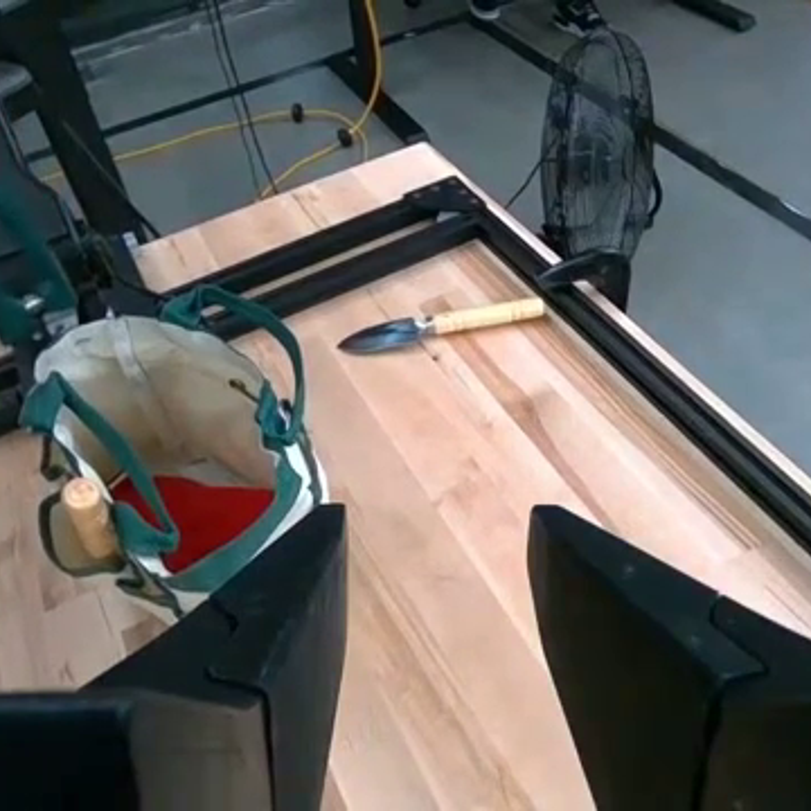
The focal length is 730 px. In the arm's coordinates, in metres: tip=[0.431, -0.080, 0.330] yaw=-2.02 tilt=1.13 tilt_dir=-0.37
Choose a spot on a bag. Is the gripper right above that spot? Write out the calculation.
Bag: pixel (158, 415)
Where the gripper would land: below the picture
Error right in the picture ≈ -0.205 m
Error up in the picture ≈ 0.271 m
Picture right, in the arm's axes = (cos(yaw), sin(yaw)) = (cos(-2.02), sin(-2.02)) = (-0.434, -0.901)
Picture up, in the arm's axes = (-sin(yaw), cos(yaw)) = (0.901, -0.434)
Move = error right × picture right + error up × picture up = -0.205 × (-0.434, -0.901) + 0.271 × (0.901, -0.434) = (0.333, 0.067) m
New position = tip + move = (0.431, -0.080) + (0.333, 0.067) = (0.764, -0.013) m
Distance to move = √(0.333² + 0.067²) = 0.340 m
Lined up (within 0.02 m)? 0.340 ≥ 0.02, so no
